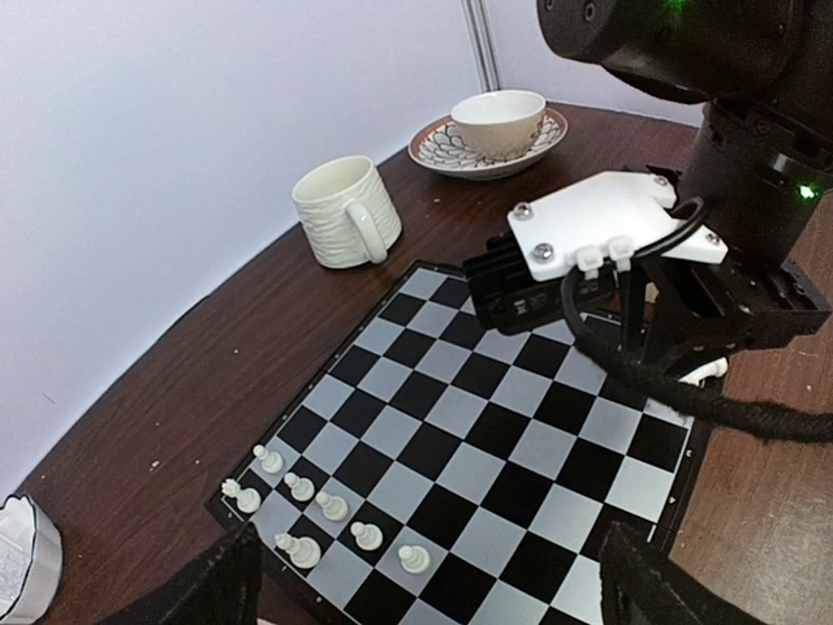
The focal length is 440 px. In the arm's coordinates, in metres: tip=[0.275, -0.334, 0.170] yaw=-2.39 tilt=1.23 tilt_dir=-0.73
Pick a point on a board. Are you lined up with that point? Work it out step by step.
Board: at (490, 448)
Going straight down, the gripper lands at: (502, 622)
Offset right in the picture ≈ 0.001 m
Offset up in the picture ≈ 0.103 m
Picture right, in the arm's axes = (cos(yaw), sin(yaw)) = (cos(-2.39), sin(-2.39)) = (-0.731, -0.683)
Picture up, in the arm's axes = (-sin(yaw), cos(yaw)) = (0.683, -0.731)
Move = offset right × picture right + offset up × picture up = 0.001 × (-0.731, -0.683) + 0.103 × (0.683, -0.731) = (0.070, -0.076) m
Target = tip + move = (0.275, -0.334) + (0.070, -0.076) = (0.345, -0.410) m
Distance to move = √(0.070² + (-0.076)²) = 0.103 m
Lined up (within 0.02 m)? 0.103 ≥ 0.02, so no
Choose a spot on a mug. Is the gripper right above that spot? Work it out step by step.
Mug: at (352, 222)
Going straight down, the gripper lands at: (502, 622)
Offset right in the picture ≈ -0.103 m
Offset up in the picture ≈ 0.334 m
Picture right, in the arm's axes = (cos(yaw), sin(yaw)) = (cos(-2.39), sin(-2.39)) = (-0.731, -0.683)
Picture up, in the arm's axes = (-sin(yaw), cos(yaw)) = (0.683, -0.731)
Move = offset right × picture right + offset up × picture up = -0.103 × (-0.731, -0.683) + 0.334 × (0.683, -0.731) = (0.303, -0.174) m
Target = tip + move = (0.275, -0.334) + (0.303, -0.174) = (0.578, -0.508) m
Distance to move = √(0.303² + (-0.174)²) = 0.349 m
Lined up (within 0.02 m)? 0.349 ≥ 0.02, so no
